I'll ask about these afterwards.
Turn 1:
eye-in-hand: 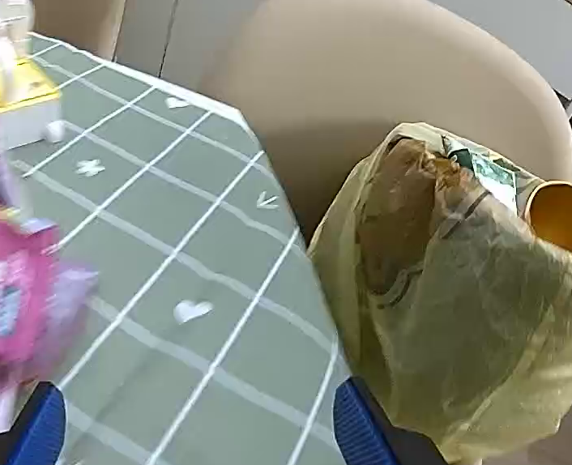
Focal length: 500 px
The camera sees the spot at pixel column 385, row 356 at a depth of thirty-one centimetres.
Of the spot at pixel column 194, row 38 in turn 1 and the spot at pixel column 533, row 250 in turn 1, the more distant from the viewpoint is the spot at pixel column 194, row 38 in turn 1.
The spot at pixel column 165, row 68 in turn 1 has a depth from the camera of one hundred six centimetres.
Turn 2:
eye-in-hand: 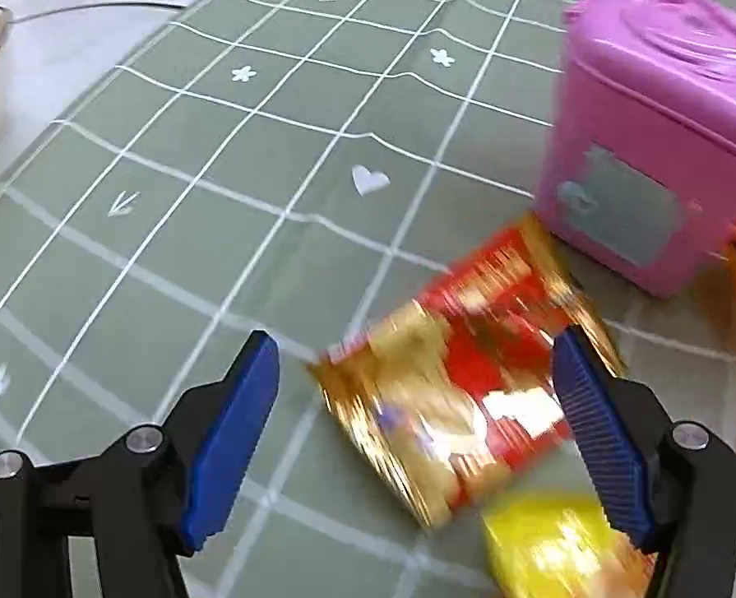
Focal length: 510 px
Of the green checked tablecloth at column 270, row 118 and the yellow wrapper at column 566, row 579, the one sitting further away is the green checked tablecloth.
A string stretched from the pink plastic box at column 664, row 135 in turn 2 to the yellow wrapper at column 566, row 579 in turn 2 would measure thirteen centimetres.
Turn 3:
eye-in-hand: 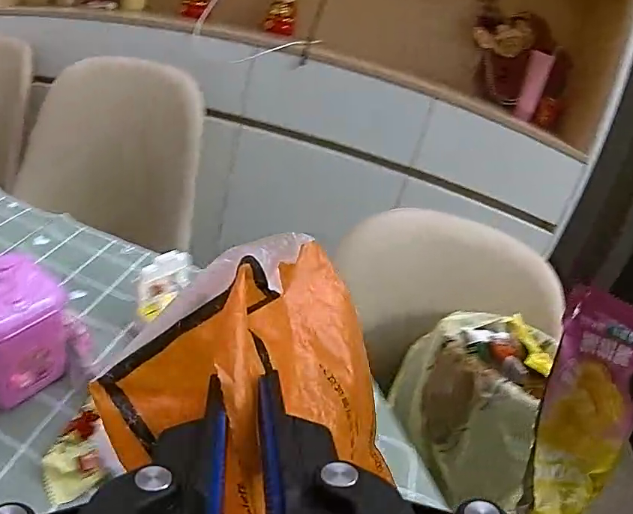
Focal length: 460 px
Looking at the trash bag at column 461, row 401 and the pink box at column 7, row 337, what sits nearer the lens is the pink box.
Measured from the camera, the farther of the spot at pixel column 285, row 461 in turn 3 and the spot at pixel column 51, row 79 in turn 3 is the spot at pixel column 51, row 79 in turn 3.
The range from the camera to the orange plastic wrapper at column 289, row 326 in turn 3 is thirteen centimetres.
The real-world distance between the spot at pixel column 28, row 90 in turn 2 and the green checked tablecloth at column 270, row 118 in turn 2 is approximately nineteen centimetres.
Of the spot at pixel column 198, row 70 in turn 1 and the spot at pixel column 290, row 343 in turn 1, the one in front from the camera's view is the spot at pixel column 290, row 343 in turn 1.
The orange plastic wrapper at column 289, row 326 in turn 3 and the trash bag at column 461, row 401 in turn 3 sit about thirty-four centimetres from each other.
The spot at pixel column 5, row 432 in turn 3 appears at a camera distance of twenty-seven centimetres.
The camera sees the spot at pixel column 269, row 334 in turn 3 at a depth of twelve centimetres.
